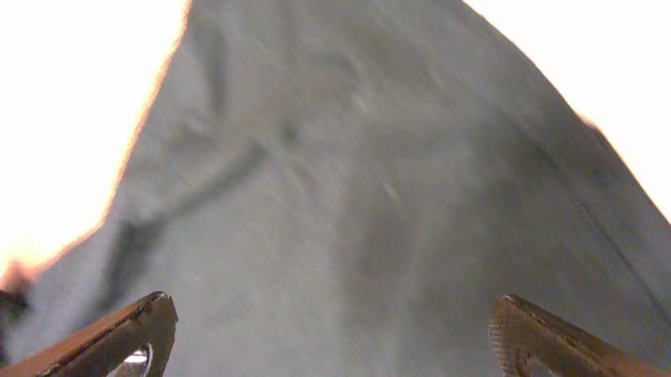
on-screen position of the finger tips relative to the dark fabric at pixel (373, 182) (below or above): below
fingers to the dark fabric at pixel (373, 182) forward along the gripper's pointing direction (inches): 3.6
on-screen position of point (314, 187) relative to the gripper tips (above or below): above
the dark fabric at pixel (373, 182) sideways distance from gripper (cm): right 2.1
